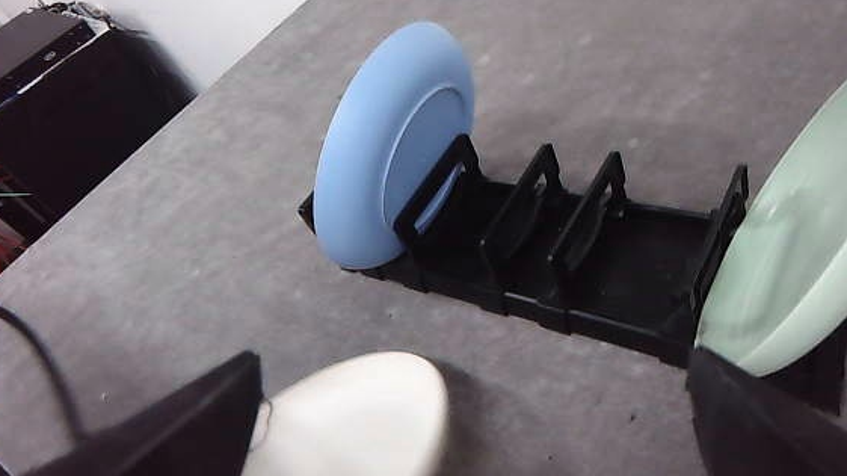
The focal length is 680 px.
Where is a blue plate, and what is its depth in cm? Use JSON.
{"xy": [406, 105], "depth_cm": 46.2}
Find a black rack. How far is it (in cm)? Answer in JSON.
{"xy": [598, 263], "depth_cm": 49.9}
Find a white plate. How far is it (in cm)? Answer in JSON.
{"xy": [343, 463], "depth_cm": 46.3}
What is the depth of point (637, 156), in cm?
57.4
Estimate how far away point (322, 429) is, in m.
0.49
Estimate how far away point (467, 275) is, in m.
0.52
